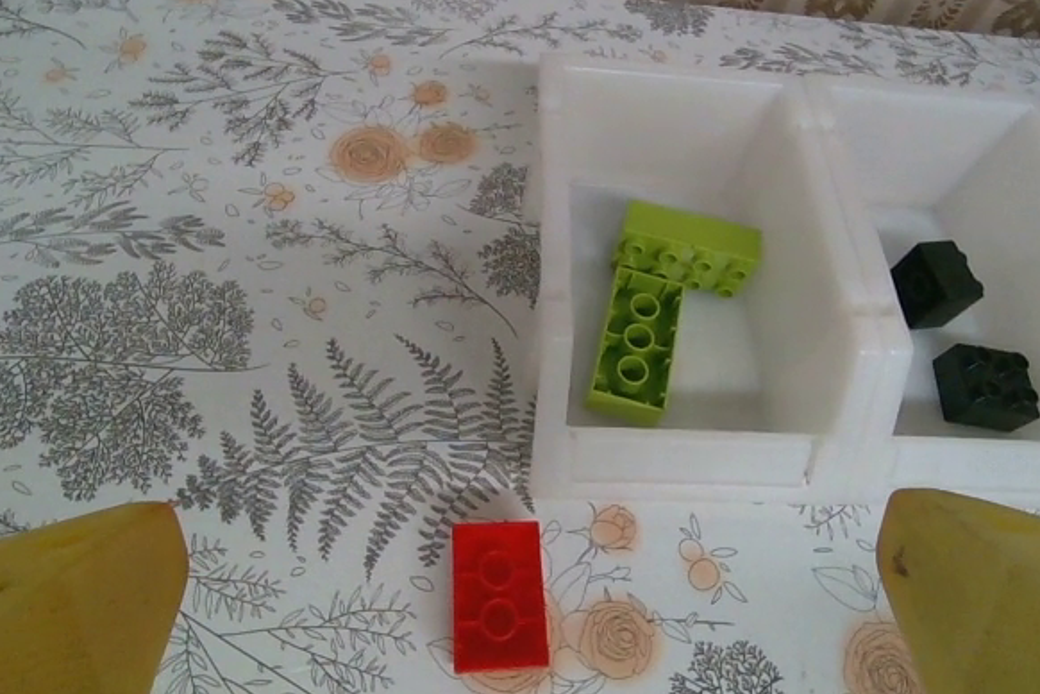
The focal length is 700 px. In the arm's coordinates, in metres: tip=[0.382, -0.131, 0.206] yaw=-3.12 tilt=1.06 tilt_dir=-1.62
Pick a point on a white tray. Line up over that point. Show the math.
White tray: at (708, 455)
Going straight down, the gripper lands at: (466, 664)
Offset right in the image ≈ 0.085 m
Offset up in the image ≈ 0.066 m
Image right, in the arm's axes = (cos(yaw), sin(yaw)) = (cos(-3.12), sin(-3.12)) = (-1.000, -0.022)
Image up, in the arm's axes = (-sin(yaw), cos(yaw)) = (0.022, -1.000)
Move = offset right × image right + offset up × image up = 0.085 × (-1.000, -0.022) + 0.066 × (0.022, -1.000) = (-0.084, -0.068) m
New position = tip + move = (0.382, -0.131) + (-0.084, -0.068) = (0.298, -0.199) m
Length of the move = √((-0.084)² + (-0.068)²) = 0.108 m
Lined up already (within 0.02 m)? 0.108 ≥ 0.02, so no
